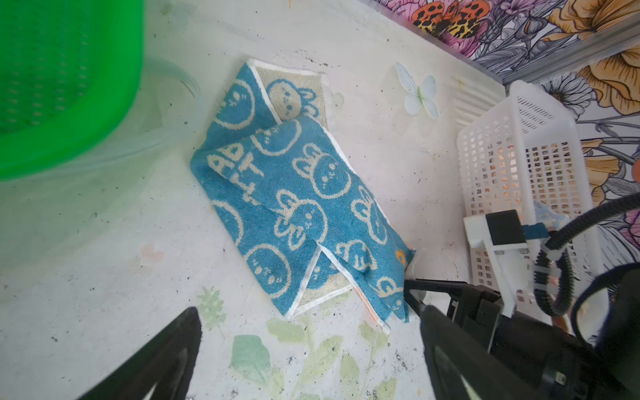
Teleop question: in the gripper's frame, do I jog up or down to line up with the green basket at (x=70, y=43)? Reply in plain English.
For pointing at the green basket at (x=70, y=43), the required vertical shift in the gripper frame is up.
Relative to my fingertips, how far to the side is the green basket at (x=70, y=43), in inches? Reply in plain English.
The left-right offset of the green basket at (x=70, y=43) with respect to the end effector is 7 in to the left.
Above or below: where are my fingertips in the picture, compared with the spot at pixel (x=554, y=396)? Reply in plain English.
In the picture, the fingertips are above the spot at pixel (x=554, y=396).
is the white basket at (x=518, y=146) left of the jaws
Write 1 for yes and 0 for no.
0
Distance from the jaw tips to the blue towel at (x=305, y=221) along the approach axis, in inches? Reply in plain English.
Projected onto the approach axis, the distance from the fingertips to the blue towel at (x=305, y=221) comes to 5 in.
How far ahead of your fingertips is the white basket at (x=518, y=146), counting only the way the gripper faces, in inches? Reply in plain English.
Only counting the approach direction, the white basket at (x=518, y=146) is forward of the fingertip plane by 9 in.
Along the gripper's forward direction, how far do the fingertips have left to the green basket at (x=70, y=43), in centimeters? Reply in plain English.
In the pointing direction, the distance still to close between the jaws and the green basket at (x=70, y=43) is 15 cm.
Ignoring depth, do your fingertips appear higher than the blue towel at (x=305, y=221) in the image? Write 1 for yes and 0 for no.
0.
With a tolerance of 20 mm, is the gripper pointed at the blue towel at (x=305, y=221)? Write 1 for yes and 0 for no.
0
